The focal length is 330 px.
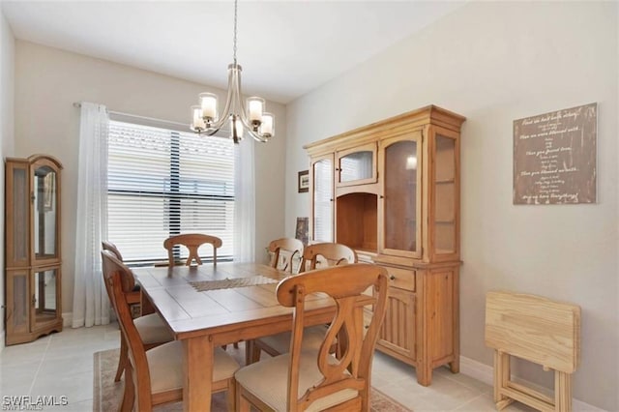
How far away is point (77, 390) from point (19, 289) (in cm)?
142

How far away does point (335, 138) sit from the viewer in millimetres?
3154

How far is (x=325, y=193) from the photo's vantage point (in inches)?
135

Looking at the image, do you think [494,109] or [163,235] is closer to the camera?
[494,109]

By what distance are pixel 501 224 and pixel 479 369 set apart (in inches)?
41.8

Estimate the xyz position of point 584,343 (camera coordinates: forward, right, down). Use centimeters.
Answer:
(191, 159, 80)

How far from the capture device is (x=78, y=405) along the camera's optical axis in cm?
199

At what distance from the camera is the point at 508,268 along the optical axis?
226 cm

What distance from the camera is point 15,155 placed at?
3.18 meters

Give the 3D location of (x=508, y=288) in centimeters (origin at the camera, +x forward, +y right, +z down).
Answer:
(226, 136, 57)

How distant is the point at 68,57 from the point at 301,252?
3.22 m

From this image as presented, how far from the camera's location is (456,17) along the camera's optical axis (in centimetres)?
260

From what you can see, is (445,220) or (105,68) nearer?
(445,220)

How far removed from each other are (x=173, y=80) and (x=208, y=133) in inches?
82.7

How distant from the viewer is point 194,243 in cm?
298

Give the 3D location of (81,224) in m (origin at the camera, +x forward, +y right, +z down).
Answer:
(3.38, -2.34, 0.19)

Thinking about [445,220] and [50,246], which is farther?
[50,246]

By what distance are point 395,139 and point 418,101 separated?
1.95ft

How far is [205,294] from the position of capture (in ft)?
5.92

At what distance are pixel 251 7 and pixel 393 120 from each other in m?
1.42

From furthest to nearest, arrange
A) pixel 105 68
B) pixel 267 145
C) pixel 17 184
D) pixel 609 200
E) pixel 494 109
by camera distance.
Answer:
pixel 267 145 → pixel 105 68 → pixel 17 184 → pixel 494 109 → pixel 609 200

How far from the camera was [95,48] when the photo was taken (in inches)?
131

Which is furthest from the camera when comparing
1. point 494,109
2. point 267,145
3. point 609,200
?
point 267,145
